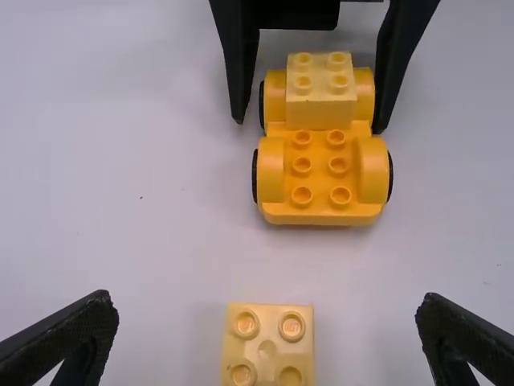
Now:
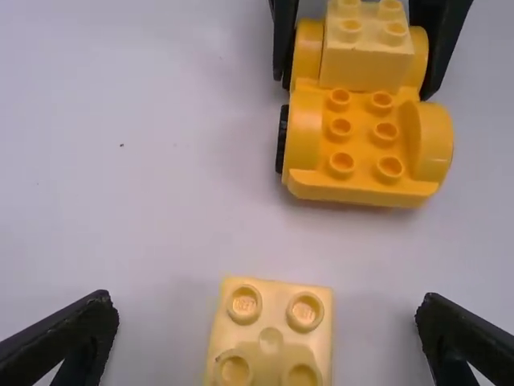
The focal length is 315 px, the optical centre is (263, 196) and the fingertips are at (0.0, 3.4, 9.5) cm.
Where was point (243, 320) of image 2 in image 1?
[246, 336]
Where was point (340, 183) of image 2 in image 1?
[302, 212]
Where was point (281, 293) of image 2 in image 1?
[273, 314]
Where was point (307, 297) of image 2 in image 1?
[292, 315]
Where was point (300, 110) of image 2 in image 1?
[266, 155]
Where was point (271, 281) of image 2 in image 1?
[264, 305]
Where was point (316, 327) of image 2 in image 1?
[301, 338]
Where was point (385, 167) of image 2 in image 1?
[337, 196]
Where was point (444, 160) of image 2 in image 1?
[383, 186]
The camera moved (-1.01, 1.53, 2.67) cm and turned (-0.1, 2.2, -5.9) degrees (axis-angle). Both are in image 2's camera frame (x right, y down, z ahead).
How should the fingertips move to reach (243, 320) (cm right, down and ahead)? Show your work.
Same point in image 1: (246, 336)
Lens distortion: small
Without the rotation = (246, 336) rotated by (0.1, -2.2, 5.9) degrees = (220, 333)
Parallax in x = 220 - 243 = -23 px
Pixels from centre = 220 - 263 = -43 px
Depth = (focal length * move right - pixels from centre * move ahead) / parallax = (315 * (-1.01) - (-43) * 2.67) / (-23) = (-318.15 - (-114.81)) / (-23) = -203.34 / (-23) = 8.8 cm
Right of the camera = (x - centre x) * depth / focal length = (243 - 263) * 8.8 / 315 = -0.6 cm
Down from the camera = (y - centre y) * depth / focal length = (320 - 196) * 8.8 / 315 = 3.5 cm
From the fingertips = (right, down, depth) - fingertips = (-0.6, 3.5, 8.8) - (0.0, 3.4, 9.5) = (-0.6, 0.1, -0.7) cm
Between the fingers? yes
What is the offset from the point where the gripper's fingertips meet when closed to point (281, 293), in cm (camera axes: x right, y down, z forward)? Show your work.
Same point in image 1: (273, 314)
Lens distortion: small
Without the rotation = (273, 314) rotated by (0.1, -2.2, 5.9) degrees = (249, 313)
Parallax in x = 249 - 281 = -32 px
Pixels from centre = 249 - 263 = -14 px
Depth = (focal length * move right - pixels from centre * move ahead) / parallax = (315 * (-1.01) - (-14) * 2.67) / (-32) = (-318.15 - (-37.38)) / (-32) = -280.77 / (-32) = 8.8 cm
Right of the camera = (x - centre x) * depth / focal length = (281 - 263) * 8.8 / 315 = 0.5 cm
Down from the camera = (y - centre y) * depth / focal length = (293 - 196) * 8.8 / 315 = 2.7 cm
From the fingertips = (right, down, depth) - fingertips = (0.5, 2.7, 8.8) - (0.0, 3.4, 9.5) = (0.5, -0.7, -0.7) cm
Between the fingers? yes
